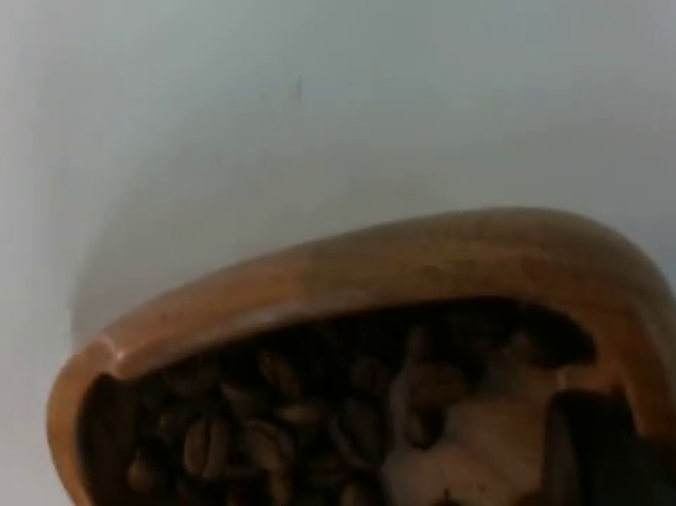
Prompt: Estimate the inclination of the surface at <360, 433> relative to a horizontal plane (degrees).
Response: 5°

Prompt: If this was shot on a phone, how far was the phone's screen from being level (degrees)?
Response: 13°

